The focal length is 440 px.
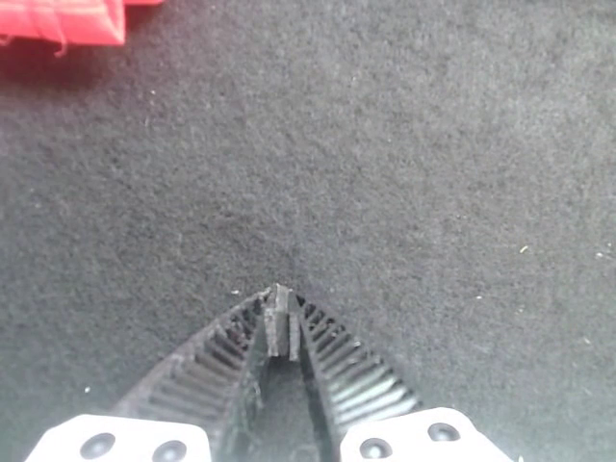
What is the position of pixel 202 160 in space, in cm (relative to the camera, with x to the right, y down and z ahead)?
(-2.8, -1.8, 12.2)

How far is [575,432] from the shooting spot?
13.2cm

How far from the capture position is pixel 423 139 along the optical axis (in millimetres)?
126

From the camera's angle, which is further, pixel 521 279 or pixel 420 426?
pixel 521 279

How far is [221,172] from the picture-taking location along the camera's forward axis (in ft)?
0.40

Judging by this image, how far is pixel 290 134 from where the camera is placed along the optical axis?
0.407ft

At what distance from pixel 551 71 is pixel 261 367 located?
0.12m

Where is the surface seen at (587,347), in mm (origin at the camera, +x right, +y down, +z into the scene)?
(85, 37, 131)

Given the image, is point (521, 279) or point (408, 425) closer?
point (408, 425)

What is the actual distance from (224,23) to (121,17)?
2.7 cm

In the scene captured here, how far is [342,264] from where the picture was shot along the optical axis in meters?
0.12

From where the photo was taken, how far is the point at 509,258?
0.13 meters

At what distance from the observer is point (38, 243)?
0.12 metres

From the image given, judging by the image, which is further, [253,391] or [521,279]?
[521,279]

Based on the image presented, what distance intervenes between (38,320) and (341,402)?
3.47 inches

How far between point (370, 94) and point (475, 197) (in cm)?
4.3

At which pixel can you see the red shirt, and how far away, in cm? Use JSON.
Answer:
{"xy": [67, 19], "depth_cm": 11.0}

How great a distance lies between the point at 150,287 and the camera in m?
0.12
